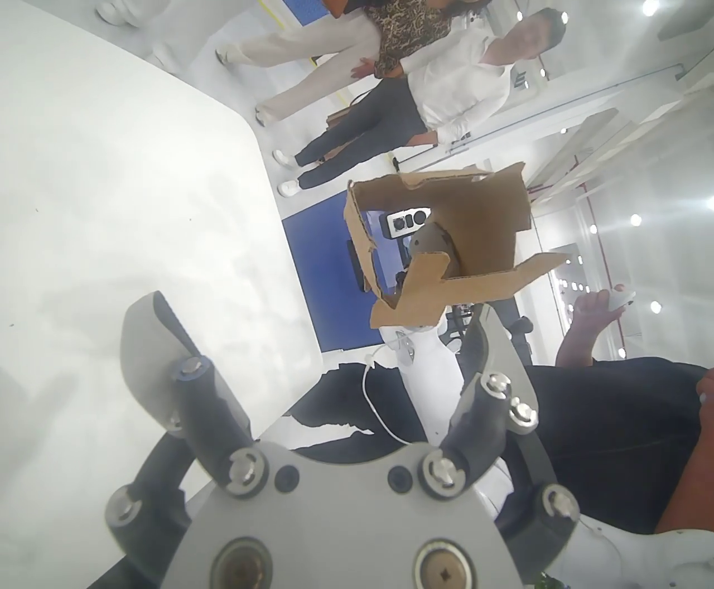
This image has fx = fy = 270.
> Looking at this photo, what's the depth of the surface at 81,310 (meters)?
0.25
> How much more distant than the surface at 386,13 is the surface at 559,213 (meters)?
4.63
> Can you measure the surface at 476,48 to the surface at 548,314 (meters)?
5.75
> How far from the camera would you say the surface at 445,63 is (meters)?
1.33
> What distance is there between the surface at 559,213 and the surface at 386,13 (meters)?
6.57
> Between the surface at 97,507 and the surface at 445,63, how far is it (meters)?
1.93
> What's the depth to the surface at 476,48 (meters)?
1.26
> The surface at 97,507 — depth (meters)?
0.21
